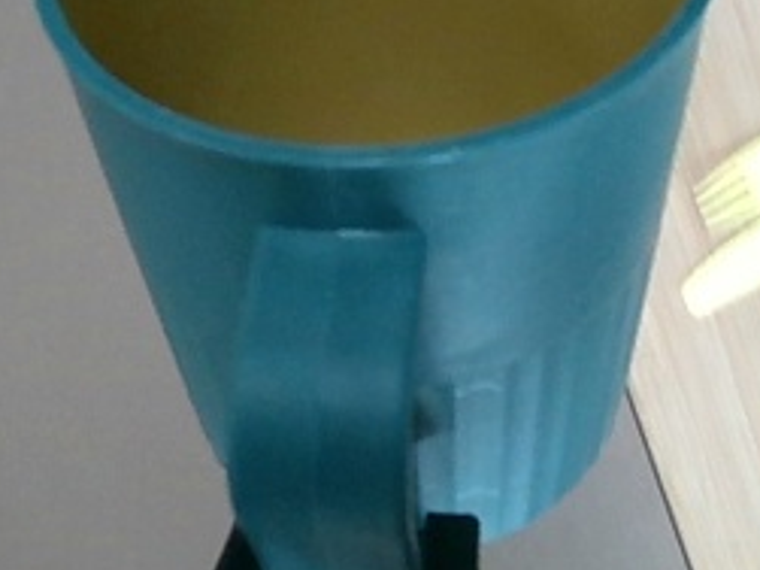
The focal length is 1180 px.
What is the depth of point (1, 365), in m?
0.484
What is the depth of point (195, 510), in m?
0.502
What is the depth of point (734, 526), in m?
0.501
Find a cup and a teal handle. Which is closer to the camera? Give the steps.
Cup: at (373, 1), depth ~ 22.0 cm
Teal handle: at (319, 395), depth ~ 11.7 cm
Comparison: 11.7 < 22.0
Closer to the camera: teal handle
